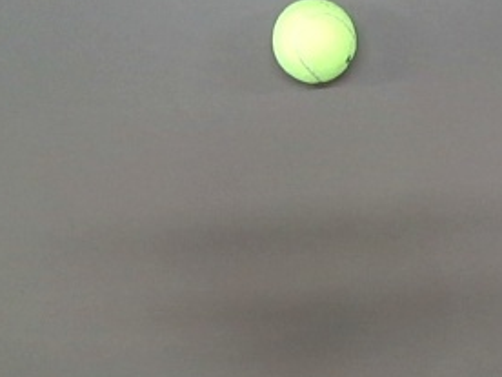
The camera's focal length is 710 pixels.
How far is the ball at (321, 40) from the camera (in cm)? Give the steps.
Physical span ≈ 6.3 cm
Edge pixels: (273, 40), (355, 40)
Apparent span = 355 - 273 = 82 px
Depth = focal length × physical span / apparent span = 710 × 6.3 / 82 = 54.5 cm
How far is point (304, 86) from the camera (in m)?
0.598
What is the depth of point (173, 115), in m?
0.605
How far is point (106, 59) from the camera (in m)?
0.594
